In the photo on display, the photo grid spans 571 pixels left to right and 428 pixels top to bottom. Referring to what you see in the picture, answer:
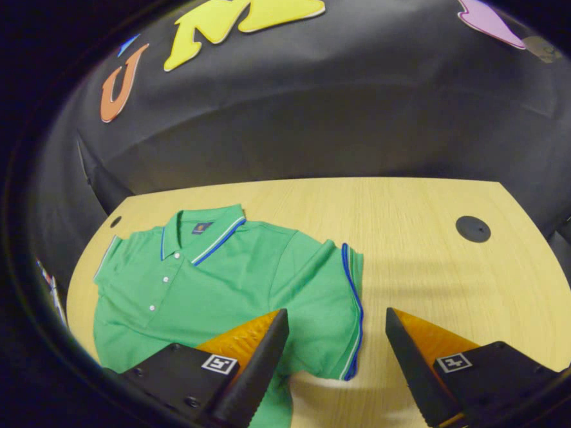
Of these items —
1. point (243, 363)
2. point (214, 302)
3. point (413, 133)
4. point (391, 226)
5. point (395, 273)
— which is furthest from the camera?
point (413, 133)

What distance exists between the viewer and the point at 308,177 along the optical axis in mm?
391

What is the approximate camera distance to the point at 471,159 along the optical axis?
24.6 cm

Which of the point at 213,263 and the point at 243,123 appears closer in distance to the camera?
the point at 213,263

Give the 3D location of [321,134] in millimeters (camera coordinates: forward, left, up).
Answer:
(317, -53, 151)

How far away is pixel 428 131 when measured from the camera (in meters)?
0.25

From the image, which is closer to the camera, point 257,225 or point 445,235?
point 445,235

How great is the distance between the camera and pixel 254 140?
360mm

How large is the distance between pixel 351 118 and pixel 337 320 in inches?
12.23

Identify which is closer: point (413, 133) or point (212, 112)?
point (413, 133)

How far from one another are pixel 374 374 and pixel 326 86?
39.3 cm

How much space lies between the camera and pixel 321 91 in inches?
10.25

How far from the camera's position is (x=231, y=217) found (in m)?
0.33

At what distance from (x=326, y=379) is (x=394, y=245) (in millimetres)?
179

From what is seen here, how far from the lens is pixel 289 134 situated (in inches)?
13.17

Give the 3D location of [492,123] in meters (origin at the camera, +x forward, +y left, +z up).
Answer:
(0.175, -0.319, 0.185)

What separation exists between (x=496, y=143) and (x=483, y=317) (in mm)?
332

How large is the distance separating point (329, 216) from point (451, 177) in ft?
0.86

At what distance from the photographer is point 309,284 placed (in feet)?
0.67

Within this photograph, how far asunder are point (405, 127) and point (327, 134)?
0.421 ft

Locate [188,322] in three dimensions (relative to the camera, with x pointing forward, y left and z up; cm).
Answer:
(18.3, 11.7, -12.9)

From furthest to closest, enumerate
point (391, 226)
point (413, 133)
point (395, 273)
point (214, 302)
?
1. point (413, 133)
2. point (391, 226)
3. point (214, 302)
4. point (395, 273)

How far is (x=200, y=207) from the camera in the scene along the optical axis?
0.40 meters
